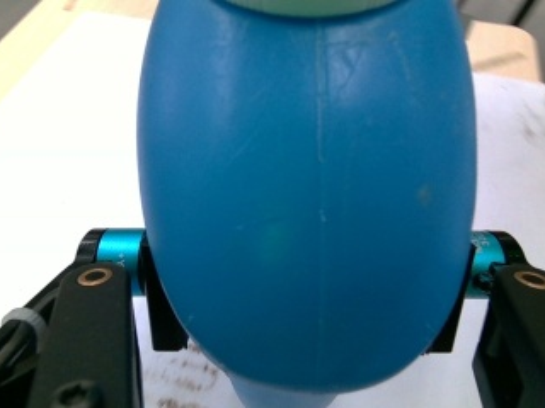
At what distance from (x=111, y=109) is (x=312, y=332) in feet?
1.10

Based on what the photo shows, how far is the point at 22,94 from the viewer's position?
349 millimetres

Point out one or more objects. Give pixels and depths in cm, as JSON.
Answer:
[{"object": "bottle", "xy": [305, 194], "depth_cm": 5.9}]

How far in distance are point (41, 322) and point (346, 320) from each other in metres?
0.06

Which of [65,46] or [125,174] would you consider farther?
[65,46]

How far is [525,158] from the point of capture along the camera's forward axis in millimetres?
315

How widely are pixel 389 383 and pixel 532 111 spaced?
0.28 meters

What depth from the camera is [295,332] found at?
6.6 centimetres

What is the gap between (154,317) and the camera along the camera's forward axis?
0.287 feet

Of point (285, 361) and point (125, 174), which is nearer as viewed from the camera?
point (285, 361)

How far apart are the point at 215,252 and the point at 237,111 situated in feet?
0.08

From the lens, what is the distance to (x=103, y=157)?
0.31 metres

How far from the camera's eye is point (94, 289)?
7.0 cm

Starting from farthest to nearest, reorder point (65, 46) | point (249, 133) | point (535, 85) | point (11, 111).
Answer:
point (65, 46)
point (535, 85)
point (11, 111)
point (249, 133)

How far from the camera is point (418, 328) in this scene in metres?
0.07

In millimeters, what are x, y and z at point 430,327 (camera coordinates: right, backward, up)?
(30, -71, -23)

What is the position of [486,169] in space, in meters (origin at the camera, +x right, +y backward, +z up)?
(0.175, -0.309, 0.029)

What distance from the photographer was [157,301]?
8.7 centimetres
